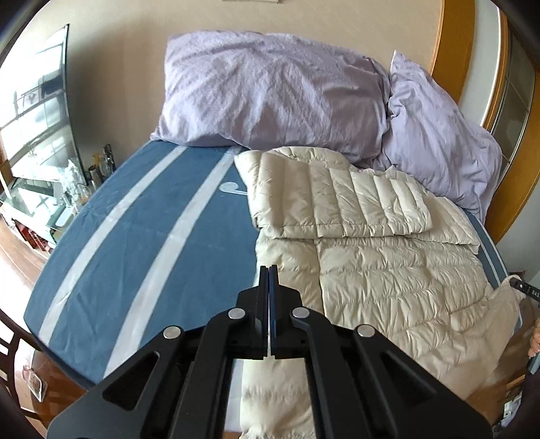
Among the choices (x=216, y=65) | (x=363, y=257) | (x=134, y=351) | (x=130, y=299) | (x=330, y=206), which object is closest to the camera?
(x=134, y=351)

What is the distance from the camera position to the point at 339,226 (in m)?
0.27

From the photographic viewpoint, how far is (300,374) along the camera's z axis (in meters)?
0.15

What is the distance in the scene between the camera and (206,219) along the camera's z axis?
29.9cm

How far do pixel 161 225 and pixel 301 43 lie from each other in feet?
1.60

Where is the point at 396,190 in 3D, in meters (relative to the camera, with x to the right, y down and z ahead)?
(0.244, -0.056, 0.346)

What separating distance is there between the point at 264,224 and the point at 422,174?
0.51 meters

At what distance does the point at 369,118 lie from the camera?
17.63 inches

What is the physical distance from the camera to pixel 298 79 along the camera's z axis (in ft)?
1.26

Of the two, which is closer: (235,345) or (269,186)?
(235,345)

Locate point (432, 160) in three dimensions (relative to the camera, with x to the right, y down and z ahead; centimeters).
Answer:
(45.2, -16.2, 43.0)

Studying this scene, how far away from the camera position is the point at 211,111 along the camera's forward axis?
405mm

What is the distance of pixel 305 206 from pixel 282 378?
21.2 cm

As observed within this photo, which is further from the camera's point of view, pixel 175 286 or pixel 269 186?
pixel 269 186

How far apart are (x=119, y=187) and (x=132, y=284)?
0.22 m

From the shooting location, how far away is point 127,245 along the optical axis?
0.24m

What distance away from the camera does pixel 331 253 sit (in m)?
0.26

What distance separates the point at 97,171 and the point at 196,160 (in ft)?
1.97

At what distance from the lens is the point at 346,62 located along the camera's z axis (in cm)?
37.8

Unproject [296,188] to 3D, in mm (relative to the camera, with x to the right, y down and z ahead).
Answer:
(40, -45, 305)

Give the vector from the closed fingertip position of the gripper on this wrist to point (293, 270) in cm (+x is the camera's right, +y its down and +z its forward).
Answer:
(2.8, 2.3, 9.8)

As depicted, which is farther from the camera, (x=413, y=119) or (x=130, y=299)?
(x=413, y=119)

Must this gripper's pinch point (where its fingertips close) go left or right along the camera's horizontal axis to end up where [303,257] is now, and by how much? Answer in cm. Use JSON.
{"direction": "right", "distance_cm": 4.1}

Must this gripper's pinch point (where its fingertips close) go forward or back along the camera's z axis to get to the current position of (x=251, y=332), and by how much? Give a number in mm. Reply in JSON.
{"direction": "back", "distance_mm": 59}

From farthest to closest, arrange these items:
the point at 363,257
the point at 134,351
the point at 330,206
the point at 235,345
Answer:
the point at 330,206 > the point at 363,257 > the point at 134,351 > the point at 235,345

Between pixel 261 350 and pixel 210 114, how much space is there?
45.8 centimetres

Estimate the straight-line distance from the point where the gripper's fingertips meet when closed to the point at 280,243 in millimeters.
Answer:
124
